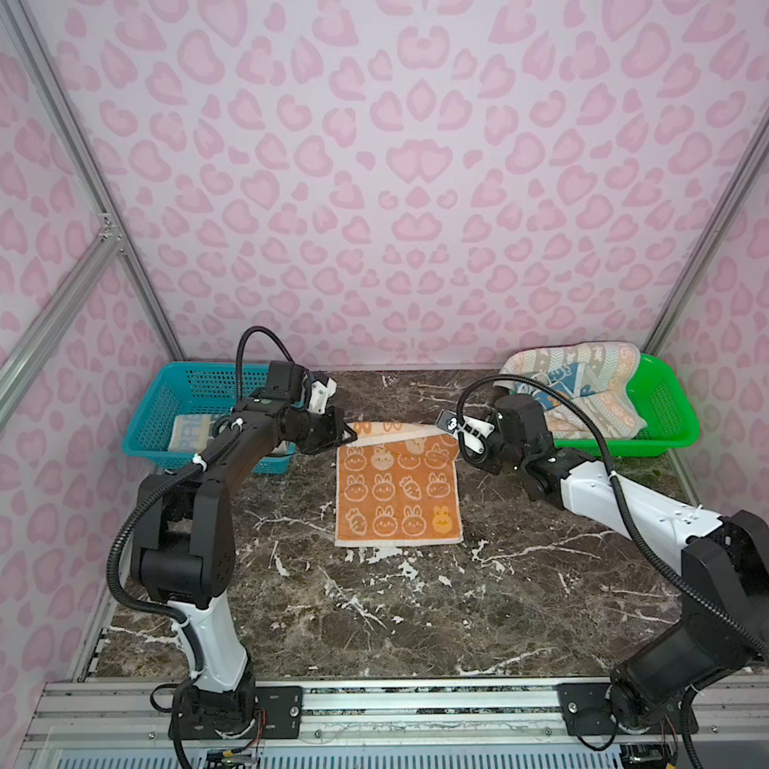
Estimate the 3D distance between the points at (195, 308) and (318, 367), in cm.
32.8
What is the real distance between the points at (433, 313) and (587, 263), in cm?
35.3
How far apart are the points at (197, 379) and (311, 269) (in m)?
0.429
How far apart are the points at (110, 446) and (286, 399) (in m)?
0.454
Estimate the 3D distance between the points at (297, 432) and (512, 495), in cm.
47.6
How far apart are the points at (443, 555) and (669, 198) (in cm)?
82.2
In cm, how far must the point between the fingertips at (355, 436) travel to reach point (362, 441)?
1.8
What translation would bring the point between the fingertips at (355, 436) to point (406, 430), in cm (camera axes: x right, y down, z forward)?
9.9, -1.3, -1.5
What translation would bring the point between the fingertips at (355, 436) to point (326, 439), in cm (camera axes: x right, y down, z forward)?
-4.4, 0.0, -9.5
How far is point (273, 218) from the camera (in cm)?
96.3
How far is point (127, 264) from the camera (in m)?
0.994
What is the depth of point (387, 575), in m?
0.891
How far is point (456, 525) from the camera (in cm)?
95.0
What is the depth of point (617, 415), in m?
1.101
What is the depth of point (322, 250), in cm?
102.1
